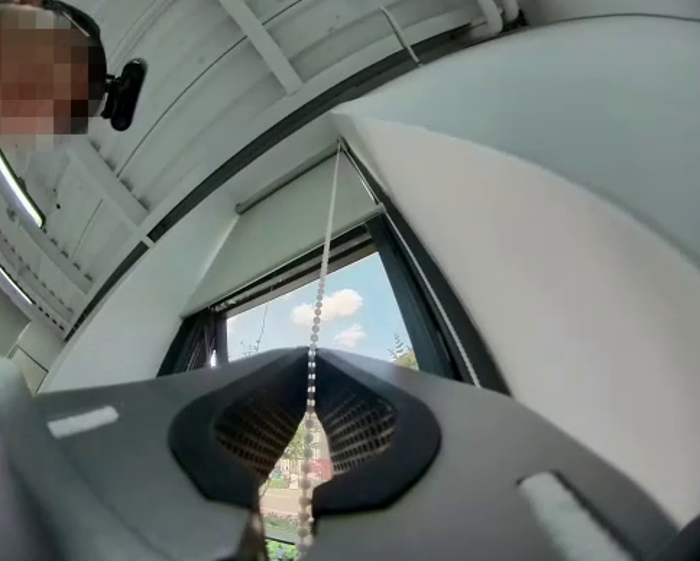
[request] What distance separates the spot at pixel column 326, row 91 from the camera, in centimetres?
[reply] The spot at pixel column 326, row 91 sits about 89.4 cm away.
[request] How far is the spot at pixel column 217, row 185 from where the picture was taken, in centimetres?
[reply] That's 118.6 cm.
[request] Need depth of the roller blind at column 279, row 226 from the camera. I need it in centimetres.
[reply] Around 72.6 cm.
[request] need distance the roller blind at column 279, row 226 to the spot at pixel column 294, row 195
I need it in centimetres.
[reply] Roughly 22.1 cm in a straight line.
